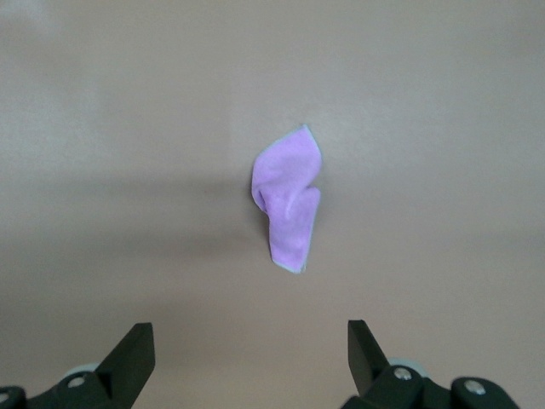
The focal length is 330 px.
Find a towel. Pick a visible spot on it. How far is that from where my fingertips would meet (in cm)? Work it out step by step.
Where the fingertips would meet: at (252, 325), depth ≈ 16.4 cm
Towel: at (289, 198), depth ≈ 44.8 cm
Ahead = object depth - fingertip depth = 44.8 - 16.4 = 28.4 cm
Right of the fingertips ≈ 3.2 cm
Down from the fingertips ≈ -6.9 cm
Total distance = √(ahead² + right² + down²) = √(28.4² + 3.2² + (-6.9)²) = 29.4 cm
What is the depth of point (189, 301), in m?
0.550
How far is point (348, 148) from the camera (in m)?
0.517
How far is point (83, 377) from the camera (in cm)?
10.6
